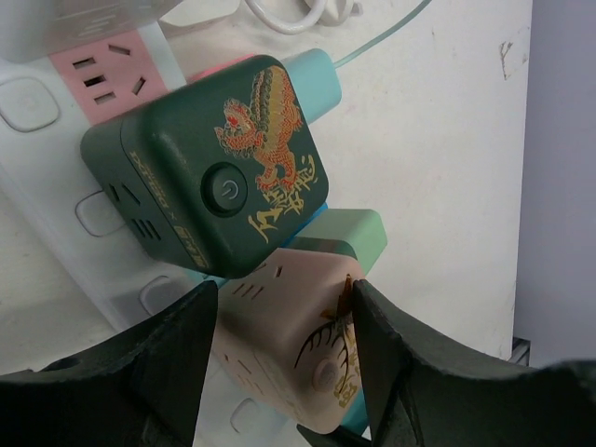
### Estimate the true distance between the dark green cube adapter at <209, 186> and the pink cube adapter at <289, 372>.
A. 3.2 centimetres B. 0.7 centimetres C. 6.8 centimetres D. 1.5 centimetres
C.

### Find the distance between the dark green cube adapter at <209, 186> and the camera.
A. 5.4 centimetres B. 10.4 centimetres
B.

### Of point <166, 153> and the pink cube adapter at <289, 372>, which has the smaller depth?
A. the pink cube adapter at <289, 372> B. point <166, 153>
B.

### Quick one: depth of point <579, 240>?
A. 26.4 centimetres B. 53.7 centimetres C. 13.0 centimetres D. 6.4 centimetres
B.

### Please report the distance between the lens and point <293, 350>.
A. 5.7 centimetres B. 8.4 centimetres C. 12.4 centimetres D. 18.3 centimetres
C.

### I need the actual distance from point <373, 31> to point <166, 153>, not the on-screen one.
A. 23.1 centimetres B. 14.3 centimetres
A.

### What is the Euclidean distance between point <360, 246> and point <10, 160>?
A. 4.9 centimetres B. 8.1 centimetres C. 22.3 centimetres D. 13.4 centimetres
D.

